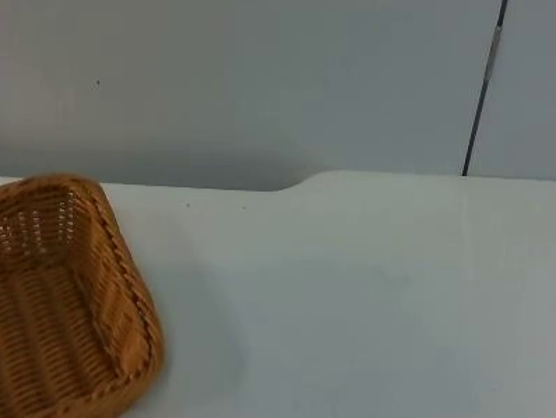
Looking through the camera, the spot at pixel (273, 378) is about 56.0cm away.
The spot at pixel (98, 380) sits 55.0cm from the camera.
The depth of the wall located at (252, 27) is 60.9cm.
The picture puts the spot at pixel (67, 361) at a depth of 56.1cm.
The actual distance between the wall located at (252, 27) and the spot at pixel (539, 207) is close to 26.5cm.
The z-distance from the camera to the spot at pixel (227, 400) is 54.8cm.
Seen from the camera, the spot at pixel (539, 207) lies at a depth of 67.3cm.
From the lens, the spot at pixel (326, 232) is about 65.4cm away.
